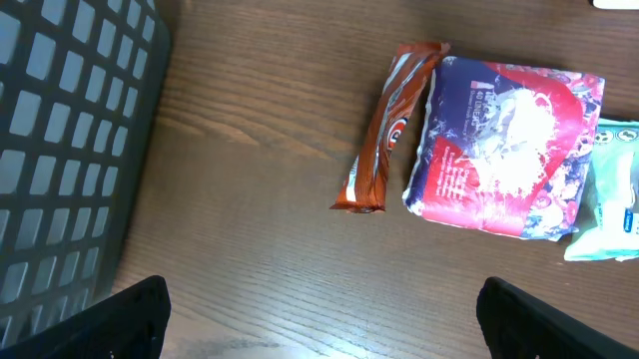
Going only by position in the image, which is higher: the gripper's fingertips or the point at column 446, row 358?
the gripper's fingertips
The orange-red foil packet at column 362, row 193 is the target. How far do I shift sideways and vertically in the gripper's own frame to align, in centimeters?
right 3.3, down 5.5
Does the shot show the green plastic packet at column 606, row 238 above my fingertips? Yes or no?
yes
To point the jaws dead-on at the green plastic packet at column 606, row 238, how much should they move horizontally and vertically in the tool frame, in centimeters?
right 21.8, down 7.6
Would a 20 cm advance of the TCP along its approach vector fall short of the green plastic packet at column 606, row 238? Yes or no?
no
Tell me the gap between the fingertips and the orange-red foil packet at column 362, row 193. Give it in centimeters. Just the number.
17.7
